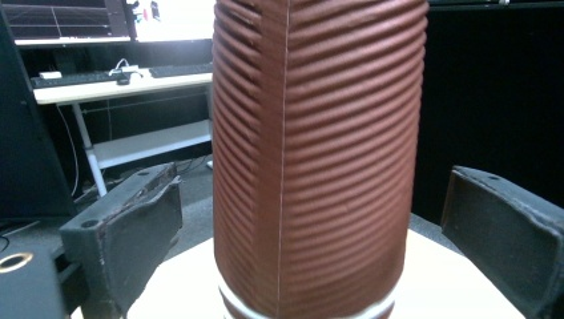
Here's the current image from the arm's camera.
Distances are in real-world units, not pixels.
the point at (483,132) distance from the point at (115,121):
174.0 centimeters
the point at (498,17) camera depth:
87.3 centimeters
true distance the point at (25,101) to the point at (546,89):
180.8 centimeters
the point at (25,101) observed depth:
114.0 centimeters
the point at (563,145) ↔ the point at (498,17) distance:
42.0 centimeters
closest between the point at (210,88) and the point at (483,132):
the point at (483,132)
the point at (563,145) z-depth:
81.4 centimeters
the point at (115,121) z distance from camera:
161.1 centimeters
